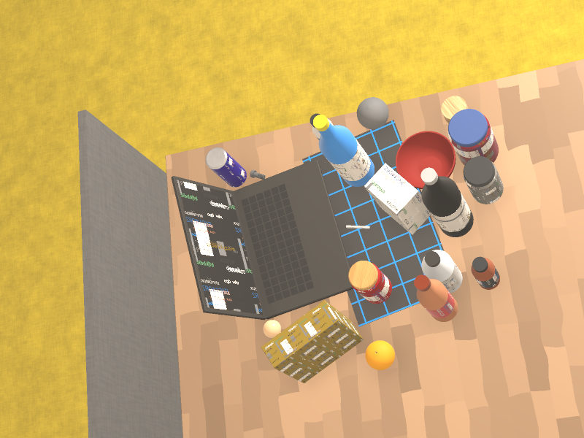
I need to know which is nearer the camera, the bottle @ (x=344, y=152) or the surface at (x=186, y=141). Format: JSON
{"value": "bottle @ (x=344, y=152)"}
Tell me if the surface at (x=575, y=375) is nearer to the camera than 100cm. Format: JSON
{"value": false}
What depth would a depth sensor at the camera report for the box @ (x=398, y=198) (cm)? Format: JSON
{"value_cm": 224}
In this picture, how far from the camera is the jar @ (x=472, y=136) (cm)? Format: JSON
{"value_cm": 223}
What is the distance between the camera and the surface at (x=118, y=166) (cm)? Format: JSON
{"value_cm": 249}
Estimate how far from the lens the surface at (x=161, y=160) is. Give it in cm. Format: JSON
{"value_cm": 370}
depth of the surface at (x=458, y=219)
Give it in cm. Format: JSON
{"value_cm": 223}
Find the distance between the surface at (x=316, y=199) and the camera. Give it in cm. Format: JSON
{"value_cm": 245}
